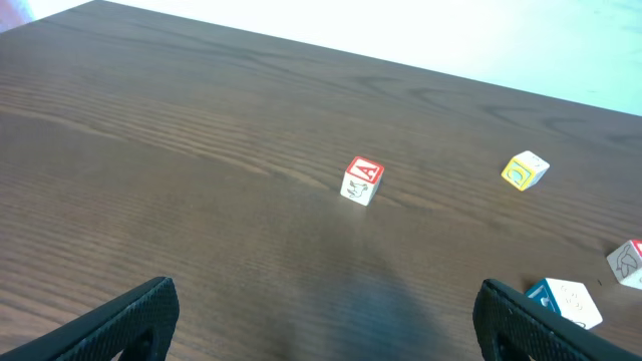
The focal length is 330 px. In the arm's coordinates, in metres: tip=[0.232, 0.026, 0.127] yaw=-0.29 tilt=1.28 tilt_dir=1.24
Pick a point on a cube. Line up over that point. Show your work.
Cube: at (563, 296)
Where the gripper would land: below the image
Offset right in the image ~ 0.198 m
Offset up in the image ~ 0.073 m
Image right, in the arm's axes = (cos(yaw), sin(yaw)) = (cos(-0.29), sin(-0.29)) = (0.958, -0.286)
Image up, in the arm's axes = (-sin(yaw), cos(yaw)) = (0.286, 0.958)
Move = offset right * image right + offset up * image up = 0.198 * (0.958, -0.286) + 0.073 * (0.286, 0.958) = (0.211, 0.013) m
Target = tip + move = (0.232, 0.026) + (0.211, 0.013) = (0.443, 0.039) m
Distance to move = sqrt(0.211**2 + 0.013**2) = 0.211 m
Lined up before moving (within 0.02 m)? 0.211 >= 0.02, so no
